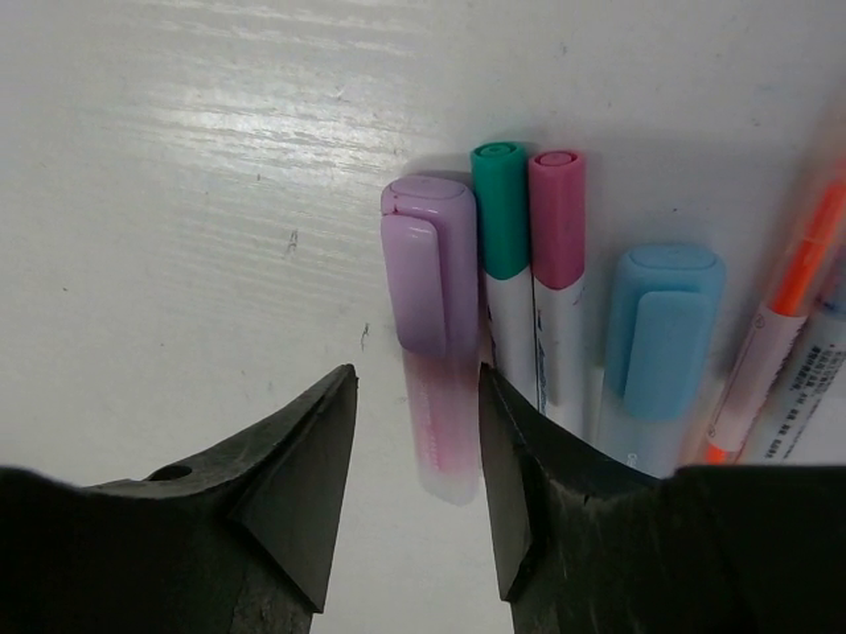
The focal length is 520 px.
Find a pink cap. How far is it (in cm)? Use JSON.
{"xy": [557, 172], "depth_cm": 11.2}
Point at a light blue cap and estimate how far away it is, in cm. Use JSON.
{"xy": [668, 284], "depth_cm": 11.6}
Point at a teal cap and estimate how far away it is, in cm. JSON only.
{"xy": [497, 164], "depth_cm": 11.3}
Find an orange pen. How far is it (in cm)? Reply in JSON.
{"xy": [783, 313], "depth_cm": 12.1}
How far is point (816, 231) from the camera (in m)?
0.110
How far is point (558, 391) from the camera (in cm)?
15.2
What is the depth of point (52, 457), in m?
0.273
